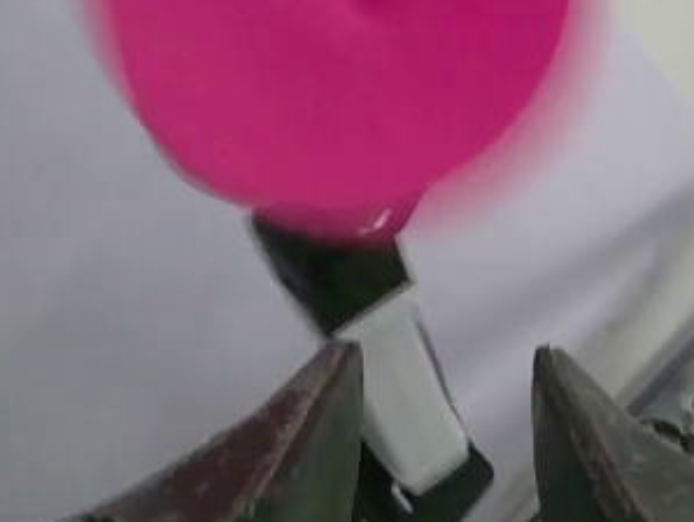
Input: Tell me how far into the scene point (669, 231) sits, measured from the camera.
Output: 98.1 centimetres
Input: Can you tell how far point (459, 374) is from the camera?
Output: 95.7 centimetres
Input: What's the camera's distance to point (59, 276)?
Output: 86.6 centimetres
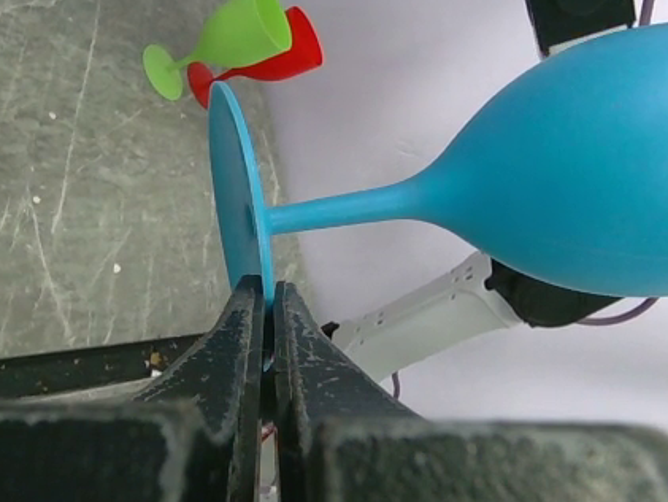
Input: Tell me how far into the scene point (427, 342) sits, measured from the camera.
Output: 59.6 centimetres
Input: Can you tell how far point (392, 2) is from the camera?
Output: 99.5 centimetres
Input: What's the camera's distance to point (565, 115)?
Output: 16.5 centimetres
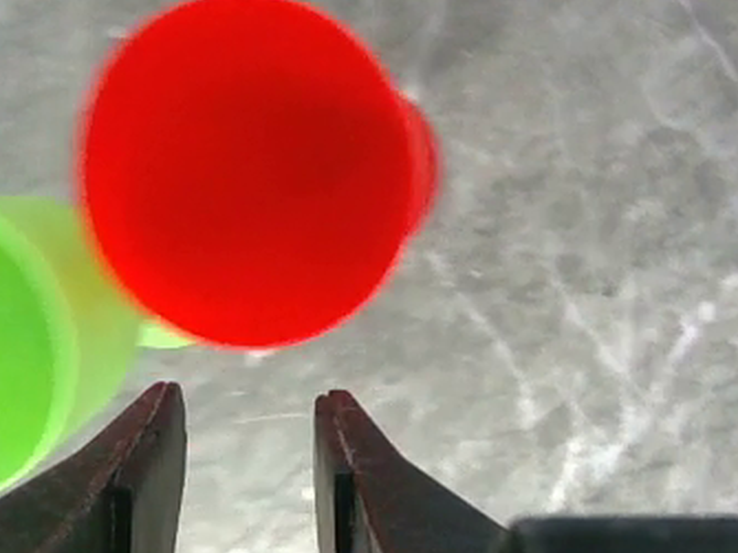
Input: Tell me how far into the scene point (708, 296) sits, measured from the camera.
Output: 35.1 centimetres
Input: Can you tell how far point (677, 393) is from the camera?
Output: 35.8 centimetres
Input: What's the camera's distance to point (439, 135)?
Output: 35.6 centimetres
